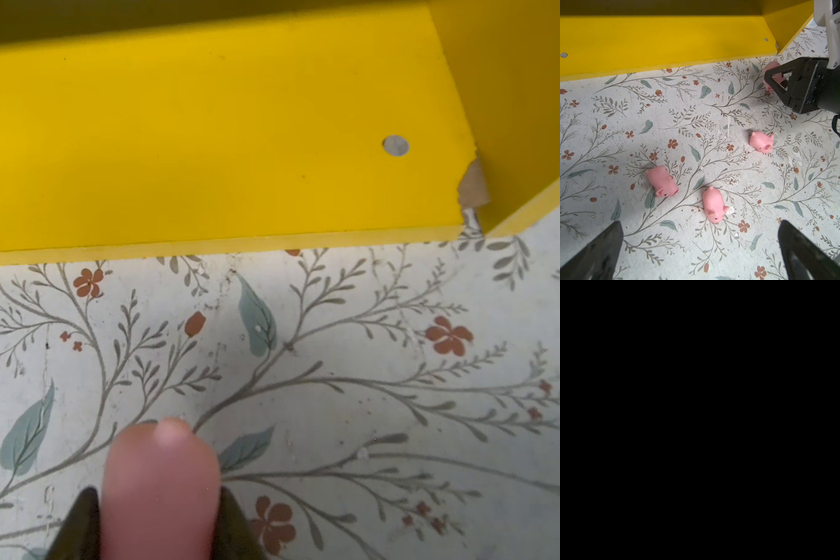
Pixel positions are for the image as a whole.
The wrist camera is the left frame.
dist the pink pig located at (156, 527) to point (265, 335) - 9.1 centimeters
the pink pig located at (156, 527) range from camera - 7.7 centimeters
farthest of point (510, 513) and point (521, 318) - point (521, 318)
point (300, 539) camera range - 14.1 centimeters
